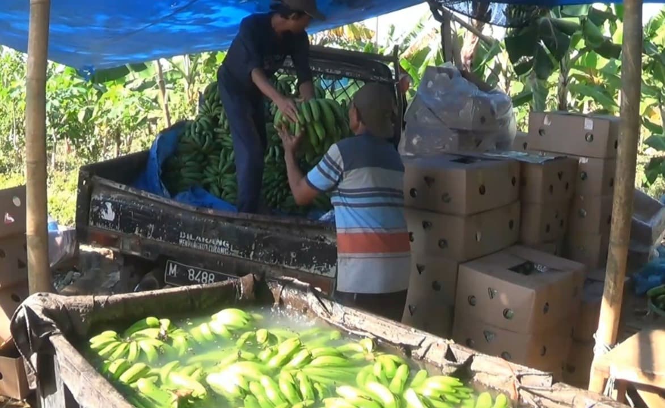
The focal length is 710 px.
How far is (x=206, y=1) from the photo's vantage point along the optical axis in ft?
16.9

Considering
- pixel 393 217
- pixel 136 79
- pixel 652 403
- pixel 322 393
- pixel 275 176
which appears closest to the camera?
pixel 322 393

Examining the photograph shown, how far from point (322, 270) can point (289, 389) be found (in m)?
1.80

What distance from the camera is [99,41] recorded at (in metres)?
6.16

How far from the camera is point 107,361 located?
7.91ft

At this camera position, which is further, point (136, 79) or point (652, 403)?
point (136, 79)

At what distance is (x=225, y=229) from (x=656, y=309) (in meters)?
2.68

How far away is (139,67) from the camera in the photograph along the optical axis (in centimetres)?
913

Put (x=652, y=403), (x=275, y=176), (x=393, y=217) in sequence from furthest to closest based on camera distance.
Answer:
(x=275, y=176), (x=393, y=217), (x=652, y=403)

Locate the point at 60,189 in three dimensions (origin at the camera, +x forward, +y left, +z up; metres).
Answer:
(9.16, 3.49, 0.19)

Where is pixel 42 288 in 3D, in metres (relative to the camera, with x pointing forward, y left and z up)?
(2.97, 1.21, -0.35)

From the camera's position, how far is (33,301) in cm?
250

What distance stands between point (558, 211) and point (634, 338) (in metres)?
1.69

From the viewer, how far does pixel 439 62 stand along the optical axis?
397 inches

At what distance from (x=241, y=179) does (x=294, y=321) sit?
2.02 m

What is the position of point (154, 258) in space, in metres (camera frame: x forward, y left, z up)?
(4.53, 1.13, -0.34)

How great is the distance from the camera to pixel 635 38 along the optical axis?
9.25 feet

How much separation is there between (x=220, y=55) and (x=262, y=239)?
639 cm

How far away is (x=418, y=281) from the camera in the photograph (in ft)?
13.6

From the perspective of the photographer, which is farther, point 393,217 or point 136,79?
point 136,79

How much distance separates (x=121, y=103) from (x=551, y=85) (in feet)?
19.7

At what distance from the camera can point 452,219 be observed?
3.91 meters

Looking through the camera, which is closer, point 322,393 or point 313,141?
point 322,393
